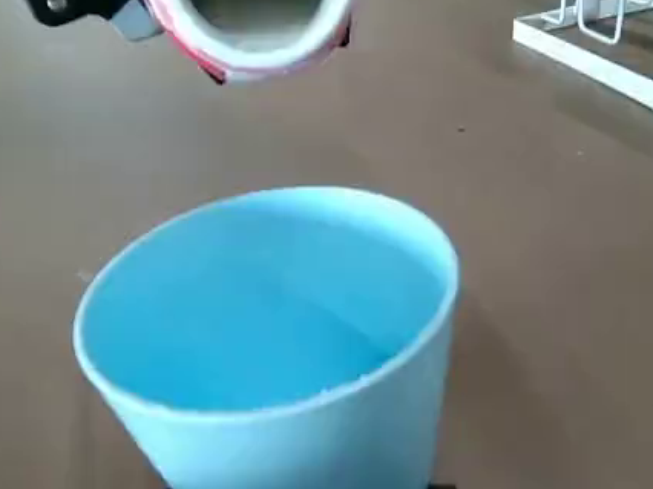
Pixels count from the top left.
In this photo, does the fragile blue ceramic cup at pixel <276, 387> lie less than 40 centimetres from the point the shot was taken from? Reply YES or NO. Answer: YES
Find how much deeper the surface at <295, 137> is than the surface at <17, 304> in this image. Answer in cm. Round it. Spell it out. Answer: eleven centimetres
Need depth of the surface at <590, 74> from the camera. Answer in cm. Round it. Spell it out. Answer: forty centimetres
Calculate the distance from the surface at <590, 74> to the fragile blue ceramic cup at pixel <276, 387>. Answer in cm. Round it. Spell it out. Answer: thirty-four centimetres
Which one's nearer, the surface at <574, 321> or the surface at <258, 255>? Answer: the surface at <258, 255>
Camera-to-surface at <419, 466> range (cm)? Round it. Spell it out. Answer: twelve centimetres
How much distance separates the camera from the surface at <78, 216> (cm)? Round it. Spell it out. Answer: thirty-four centimetres
